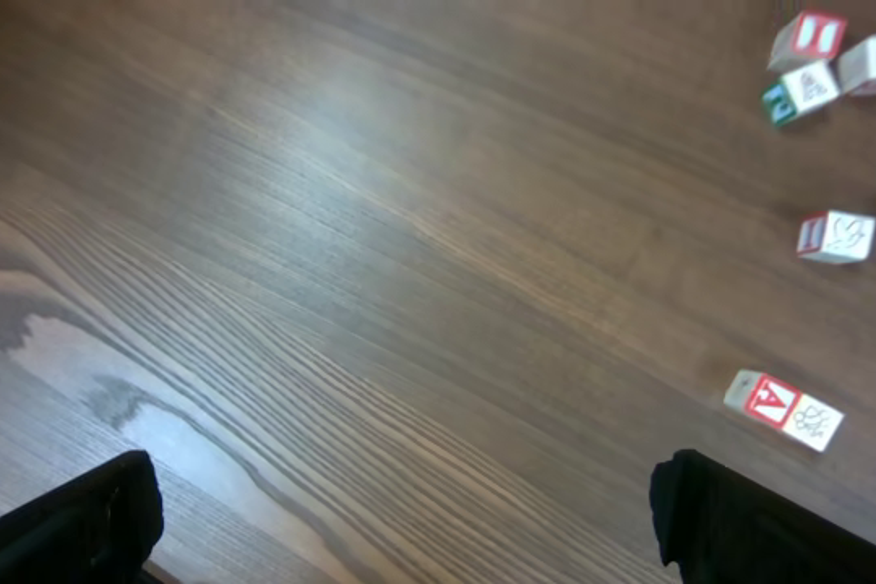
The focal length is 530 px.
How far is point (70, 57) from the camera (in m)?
0.477
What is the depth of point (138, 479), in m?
0.089
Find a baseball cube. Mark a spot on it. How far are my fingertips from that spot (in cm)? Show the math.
Where the fingertips would meet: pixel (409, 479), depth ≈ 9.5 cm
Baseball cube: pixel (761, 396), depth ≈ 36.3 cm
Ahead = object depth - fingertip depth = 36.3 - 9.5 = 26.8 cm
Right of the fingertips ≈ 24.3 cm
Down from the fingertips ≈ 3.9 cm
Distance = sqrt(ahead^2 + right^2 + down^2) = sqrt(26.8^2 + 24.3^2 + 3.9^2) = 36.4 cm
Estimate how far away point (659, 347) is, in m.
0.402
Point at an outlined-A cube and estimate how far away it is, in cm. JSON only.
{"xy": [808, 41], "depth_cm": 37.4}
